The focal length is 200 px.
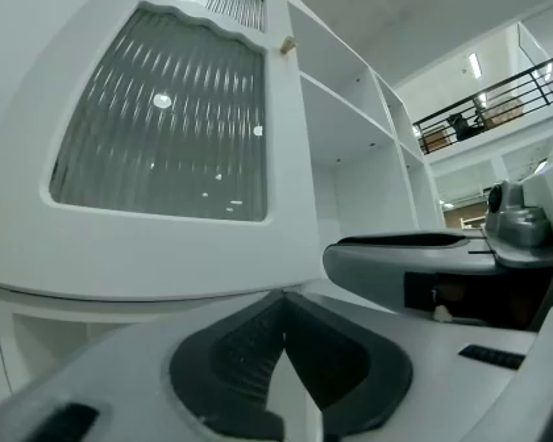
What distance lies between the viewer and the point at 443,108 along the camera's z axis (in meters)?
3.27

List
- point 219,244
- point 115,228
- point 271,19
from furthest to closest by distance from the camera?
point 271,19
point 219,244
point 115,228

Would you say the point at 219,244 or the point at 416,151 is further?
the point at 416,151

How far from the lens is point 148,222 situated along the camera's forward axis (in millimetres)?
127

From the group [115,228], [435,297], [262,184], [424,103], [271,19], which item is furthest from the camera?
[424,103]

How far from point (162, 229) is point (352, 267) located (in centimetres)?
12.9

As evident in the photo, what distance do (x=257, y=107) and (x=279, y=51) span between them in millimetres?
127

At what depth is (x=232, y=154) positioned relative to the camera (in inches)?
7.22

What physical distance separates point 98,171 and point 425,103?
5.59 metres

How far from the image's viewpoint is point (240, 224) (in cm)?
16.8

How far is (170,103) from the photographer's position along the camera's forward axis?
0.15m

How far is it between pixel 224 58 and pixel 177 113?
0.11m

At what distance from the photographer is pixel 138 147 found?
0.14m

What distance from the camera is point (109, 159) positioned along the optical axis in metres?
0.12

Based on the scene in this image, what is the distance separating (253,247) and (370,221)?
477 mm

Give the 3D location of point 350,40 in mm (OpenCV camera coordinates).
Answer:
(1593, -3825, 3051)

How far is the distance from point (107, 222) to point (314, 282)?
7.66 inches

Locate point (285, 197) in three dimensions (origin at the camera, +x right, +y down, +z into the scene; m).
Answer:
(0.009, -0.023, 0.200)

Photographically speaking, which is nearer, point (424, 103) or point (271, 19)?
point (271, 19)

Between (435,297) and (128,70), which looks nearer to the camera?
(435,297)

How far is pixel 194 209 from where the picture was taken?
158 millimetres

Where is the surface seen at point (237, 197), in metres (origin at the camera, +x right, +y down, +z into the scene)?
(-0.036, -0.021, 0.181)

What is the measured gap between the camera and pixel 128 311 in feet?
0.39
